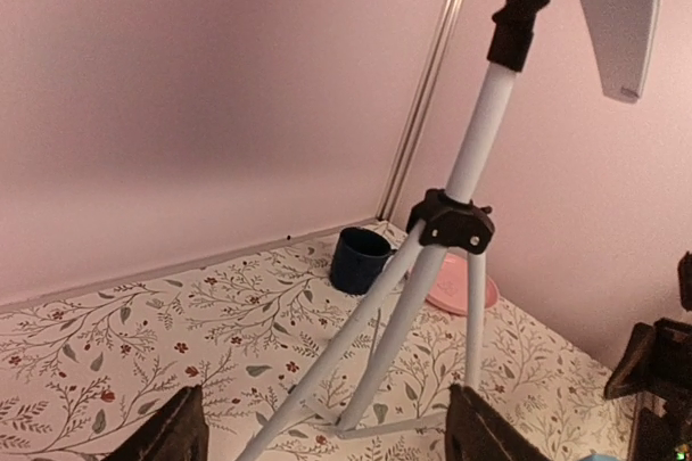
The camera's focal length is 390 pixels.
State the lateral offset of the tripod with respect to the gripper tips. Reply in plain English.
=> The side-to-side move that centers the gripper on the tripod is 77 millimeters right.
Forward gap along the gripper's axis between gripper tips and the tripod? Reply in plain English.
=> The fingertips would come level with the tripod after a forward move of 152 millimeters.
